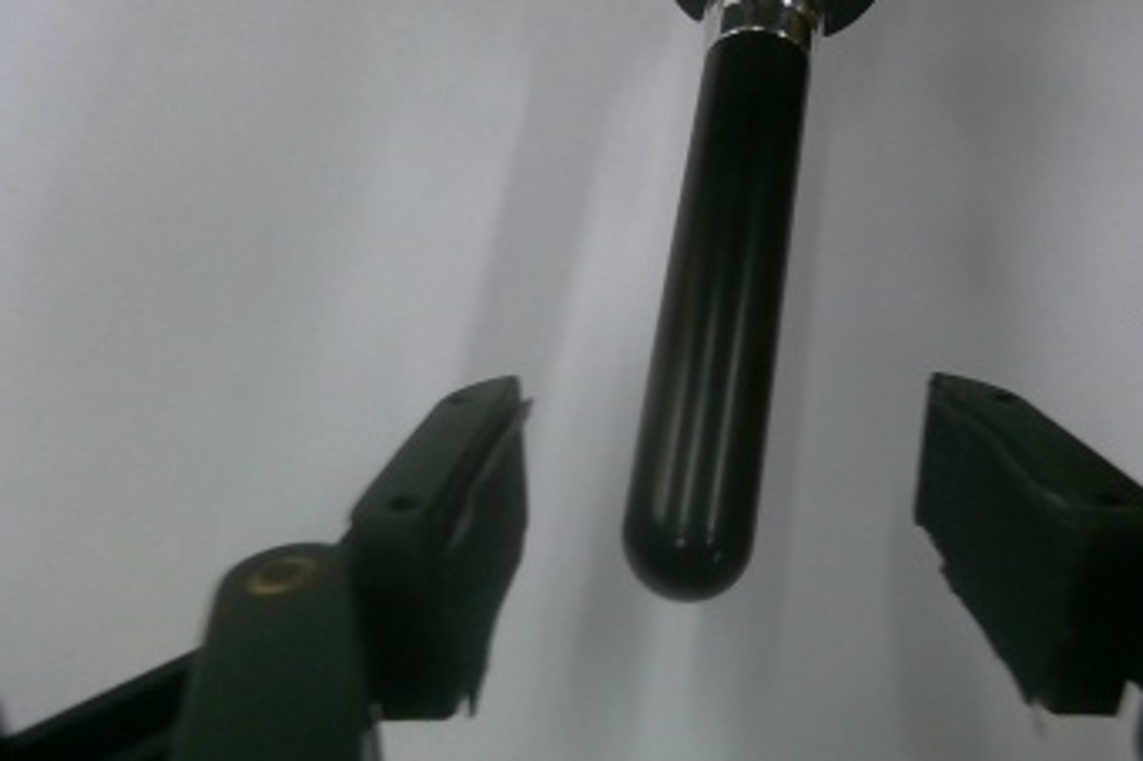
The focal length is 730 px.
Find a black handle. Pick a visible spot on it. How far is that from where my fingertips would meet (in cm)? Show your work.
Where the fingertips would meet: pixel (716, 430), depth: about 11.4 cm
Black handle: pixel (692, 521), depth: about 8.4 cm
Forward = object depth - fingertip depth = 8.4 - 11.4 = -3.0 cm
Right of the fingertips: about -0.5 cm
Down from the fingertips: about 0.9 cm
Straight-line distance = sqrt(forward^2 + right^2 + down^2) = sqrt((-3.0)^2 + (-0.5)^2 + 0.9^2) = 3.2 cm
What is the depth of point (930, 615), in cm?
15.4
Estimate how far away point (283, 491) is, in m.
0.154
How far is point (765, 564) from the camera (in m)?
0.155
